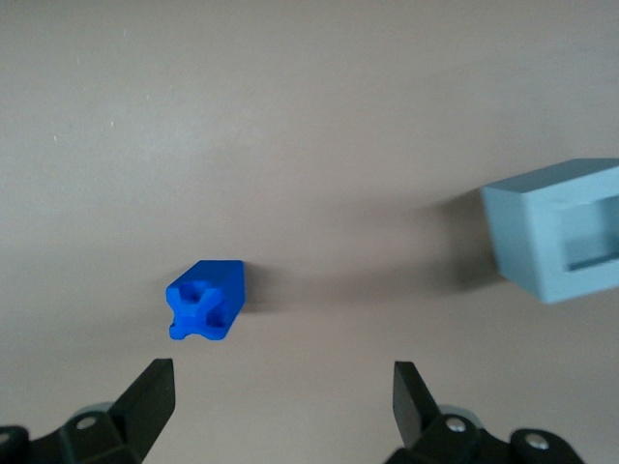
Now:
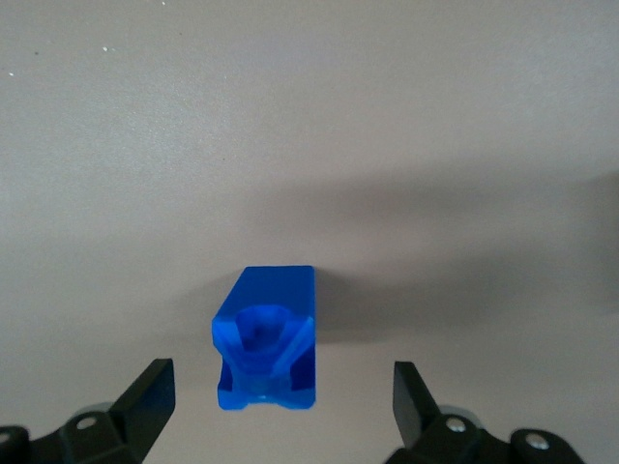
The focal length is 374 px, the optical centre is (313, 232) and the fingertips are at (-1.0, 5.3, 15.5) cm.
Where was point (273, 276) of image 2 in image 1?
[213, 266]
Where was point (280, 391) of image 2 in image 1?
[200, 326]
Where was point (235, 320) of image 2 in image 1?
[178, 287]
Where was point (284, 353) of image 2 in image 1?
[204, 306]
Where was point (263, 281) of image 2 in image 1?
[206, 269]
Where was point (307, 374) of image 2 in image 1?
[220, 319]
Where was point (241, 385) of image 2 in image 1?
[180, 323]
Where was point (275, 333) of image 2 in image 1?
[201, 296]
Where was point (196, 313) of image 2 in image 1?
[158, 295]
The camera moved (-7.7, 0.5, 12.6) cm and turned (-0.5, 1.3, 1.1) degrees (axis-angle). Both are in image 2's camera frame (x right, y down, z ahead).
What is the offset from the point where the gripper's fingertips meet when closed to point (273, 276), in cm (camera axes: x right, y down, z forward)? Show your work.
Match in image 1: (213, 266)
Lens distortion: small
Corrected for the turn = (213, 266) rotated by (0.5, -1.3, -1.1) degrees = (205, 265)
Shift in x = 205 − 273 = -68 px
Pixels from centre = 205 − 313 = -108 px
Depth = (focal length × move right − pixels from centre × move ahead) ÷ shift = (374 × (-7.7) − (-108) × 12.6) ÷ (-68) = (-2879.8 − (-1360.8)) ÷ (-68) = -1519 ÷ (-68) = 22.3 cm
Right of the camera = (x − centre x) × depth ÷ focal length = (273 − 313) × 22.3 ÷ 374 = -2.4 cm
Down from the camera = (y − centre y) × depth ÷ focal length = (276 − 232) × 22.3 ÷ 374 = 2.6 cm
Offset = (right, down, depth) − fingertips = (-2.4, 2.6, 22.3) − (-1.0, 5.3, 15.5) = (-1.4, -2.7, 6.8) cm
Between the fingers? no
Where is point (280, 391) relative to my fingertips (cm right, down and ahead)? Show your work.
Match in image 1: (200, 326)
Lens distortion: small
Corrected for the turn = (200, 326) rotated by (0.5, -1.3, -1.1) degrees = (193, 325)
Shift in x = 193 − 280 = -87 px
Pixels from centre = 193 − 313 = -120 px
Depth = (focal length × move right − pixels from centre × move ahead) ÷ shift = (374 × (-7.7) − (-120) × 12.6) ÷ (-87) = (-2879.8 − (-1512)) ÷ (-87) = -1367.8 ÷ (-87) = 15.7 cm
Right of the camera = (x − centre x) × depth ÷ focal length = (280 − 313) × 15.7 ÷ 374 = -1.4 cm
Down from the camera = (y − centre y) × depth ÷ focal length = (391 − 232) × 15.7 ÷ 374 = 6.7 cm
Offset = (right, down, depth) − fingertips = (-1.4, 6.7, 15.7) − (-1.0, 5.3, 15.5) = (-0.4, 1.4, 0.2) cm
Between the fingers? maybe
